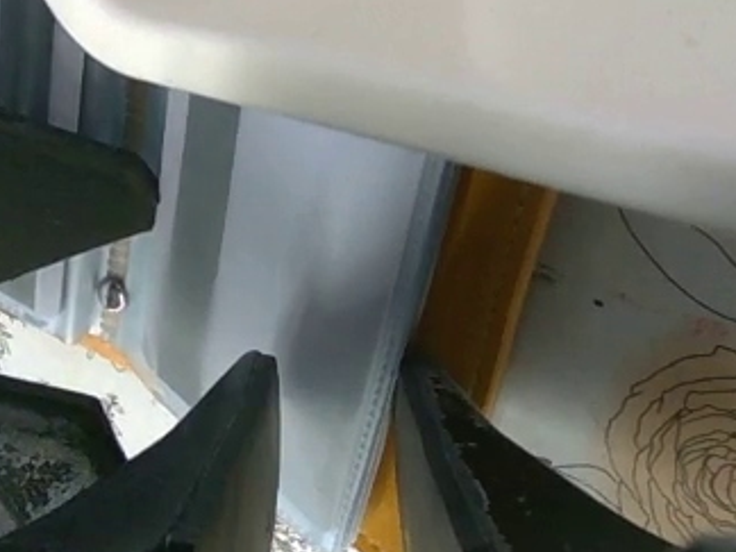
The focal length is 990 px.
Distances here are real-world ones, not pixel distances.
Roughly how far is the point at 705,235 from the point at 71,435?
78mm

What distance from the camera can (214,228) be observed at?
156 mm

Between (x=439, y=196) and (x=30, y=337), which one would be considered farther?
(x=30, y=337)

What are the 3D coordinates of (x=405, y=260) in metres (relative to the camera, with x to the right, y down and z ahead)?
(0.005, -0.002, 0.133)

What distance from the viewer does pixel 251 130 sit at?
5.72 inches

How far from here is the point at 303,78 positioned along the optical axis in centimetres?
6.8

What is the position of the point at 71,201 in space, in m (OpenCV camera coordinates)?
(-0.050, -0.013, 0.164)

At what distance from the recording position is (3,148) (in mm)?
158

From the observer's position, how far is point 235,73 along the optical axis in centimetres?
7.2

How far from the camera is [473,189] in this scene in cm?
12.9

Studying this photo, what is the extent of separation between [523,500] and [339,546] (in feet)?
0.253

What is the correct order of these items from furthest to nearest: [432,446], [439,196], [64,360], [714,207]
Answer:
[64,360]
[439,196]
[432,446]
[714,207]

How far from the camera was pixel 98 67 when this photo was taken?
16.3cm

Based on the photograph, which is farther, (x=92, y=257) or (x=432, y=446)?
(x=92, y=257)

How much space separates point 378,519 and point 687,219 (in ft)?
0.367

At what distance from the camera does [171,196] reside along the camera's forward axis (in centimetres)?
16.3

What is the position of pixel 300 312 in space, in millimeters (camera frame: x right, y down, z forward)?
(-10, 5, 148)

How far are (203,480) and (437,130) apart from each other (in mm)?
46

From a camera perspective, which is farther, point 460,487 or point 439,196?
point 439,196

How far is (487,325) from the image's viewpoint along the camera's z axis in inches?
5.26

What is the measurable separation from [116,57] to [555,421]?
88 mm

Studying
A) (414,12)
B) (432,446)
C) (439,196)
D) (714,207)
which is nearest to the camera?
(714,207)
